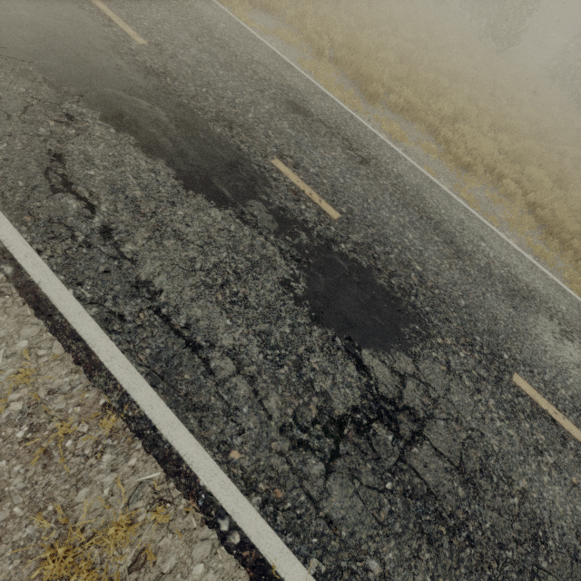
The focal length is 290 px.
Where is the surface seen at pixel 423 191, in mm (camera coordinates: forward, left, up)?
(6281, -2876, 2149)

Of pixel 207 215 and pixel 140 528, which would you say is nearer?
pixel 140 528

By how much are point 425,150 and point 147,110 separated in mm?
6875

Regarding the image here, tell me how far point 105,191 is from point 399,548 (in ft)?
16.4

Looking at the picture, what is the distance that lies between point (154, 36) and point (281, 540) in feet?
27.1

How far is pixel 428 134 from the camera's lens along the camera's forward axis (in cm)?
855

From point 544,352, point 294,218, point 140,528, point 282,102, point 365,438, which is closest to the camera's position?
point 140,528

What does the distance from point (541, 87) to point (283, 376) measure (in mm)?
25625

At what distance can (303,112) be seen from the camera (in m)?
6.24

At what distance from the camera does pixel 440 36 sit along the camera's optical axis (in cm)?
1479

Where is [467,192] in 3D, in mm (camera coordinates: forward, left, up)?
(7461, -4558, 2506)

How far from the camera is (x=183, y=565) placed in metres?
2.29

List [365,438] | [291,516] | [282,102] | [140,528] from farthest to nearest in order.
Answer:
[282,102]
[365,438]
[291,516]
[140,528]

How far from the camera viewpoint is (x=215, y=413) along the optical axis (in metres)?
2.78

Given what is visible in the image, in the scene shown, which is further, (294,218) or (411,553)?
(294,218)

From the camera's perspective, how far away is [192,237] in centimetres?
365

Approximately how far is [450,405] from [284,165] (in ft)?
14.3

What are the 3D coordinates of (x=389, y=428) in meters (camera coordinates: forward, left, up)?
(3.22, -1.10, -1.53)

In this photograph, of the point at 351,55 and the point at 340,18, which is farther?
the point at 340,18

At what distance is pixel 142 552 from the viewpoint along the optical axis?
7.42 feet

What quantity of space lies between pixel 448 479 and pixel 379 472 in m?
0.84

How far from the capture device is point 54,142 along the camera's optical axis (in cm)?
372

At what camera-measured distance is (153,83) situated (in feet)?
16.2
